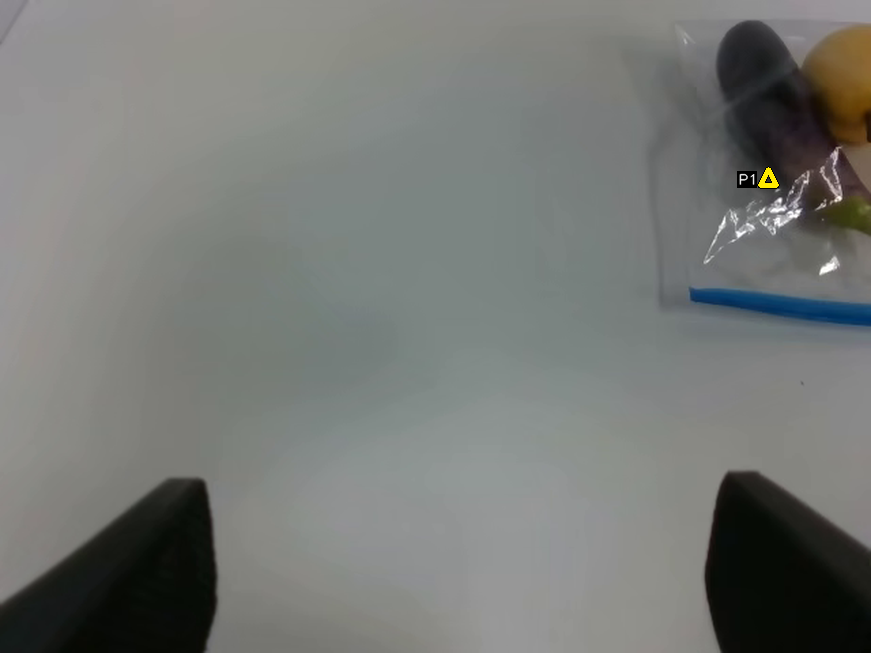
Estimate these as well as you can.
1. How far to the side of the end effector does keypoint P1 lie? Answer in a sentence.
Measured sideways from the fingers, the position of keypoint P1 is 19.6 centimetres to the right.
